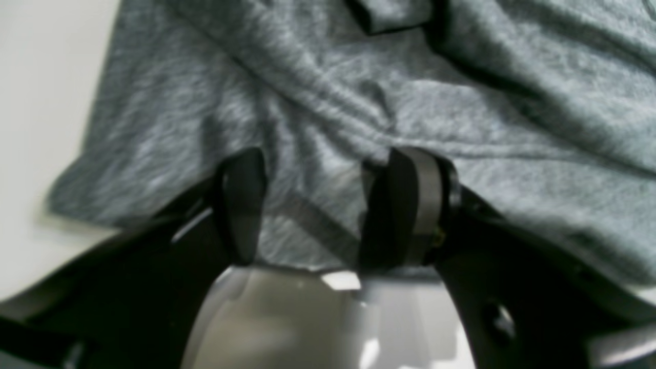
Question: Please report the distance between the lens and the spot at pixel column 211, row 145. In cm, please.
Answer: Approx. 11.5 cm

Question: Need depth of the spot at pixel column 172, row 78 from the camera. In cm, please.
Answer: Approx. 11.8 cm

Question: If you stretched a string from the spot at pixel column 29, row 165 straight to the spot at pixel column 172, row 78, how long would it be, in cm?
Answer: Approx. 6.2 cm

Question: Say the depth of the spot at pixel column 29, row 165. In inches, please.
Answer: Approx. 4.1 in

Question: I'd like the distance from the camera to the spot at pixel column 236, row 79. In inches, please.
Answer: Approx. 4.7 in

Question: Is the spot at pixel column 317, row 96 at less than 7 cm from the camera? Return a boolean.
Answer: False

